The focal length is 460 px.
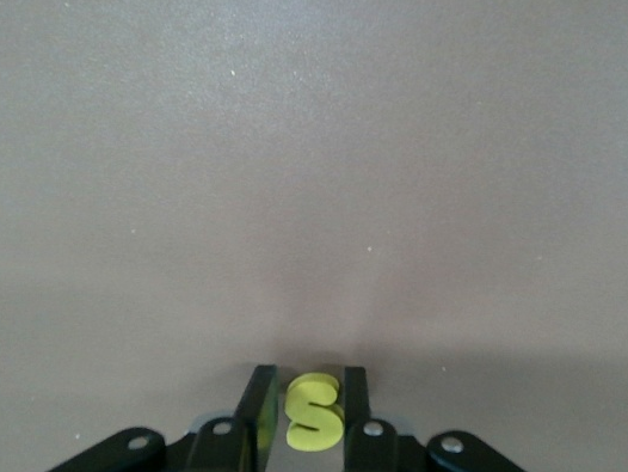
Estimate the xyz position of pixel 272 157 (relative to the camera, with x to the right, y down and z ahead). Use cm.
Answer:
(-1.4, -2.8, 16.4)

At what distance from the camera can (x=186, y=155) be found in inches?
6.58

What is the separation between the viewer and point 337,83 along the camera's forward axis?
16.1 centimetres

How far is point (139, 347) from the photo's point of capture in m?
0.173

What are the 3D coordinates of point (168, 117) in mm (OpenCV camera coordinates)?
(-52, -42, 167)

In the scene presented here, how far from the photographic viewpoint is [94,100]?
16.9 cm

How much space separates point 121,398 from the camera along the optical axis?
0.573 ft

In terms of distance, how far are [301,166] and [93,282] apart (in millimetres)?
87

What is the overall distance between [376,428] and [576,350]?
0.088 m

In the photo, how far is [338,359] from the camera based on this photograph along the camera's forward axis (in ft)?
0.545

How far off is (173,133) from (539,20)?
0.134 metres

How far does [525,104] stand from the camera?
15.5 centimetres

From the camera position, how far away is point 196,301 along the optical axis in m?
0.170

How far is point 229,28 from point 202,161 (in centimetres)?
4.8

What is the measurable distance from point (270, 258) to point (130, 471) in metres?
0.079

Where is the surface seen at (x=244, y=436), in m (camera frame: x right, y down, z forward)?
(-0.018, 0.052, 0.121)

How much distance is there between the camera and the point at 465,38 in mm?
156

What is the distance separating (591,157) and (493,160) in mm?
34
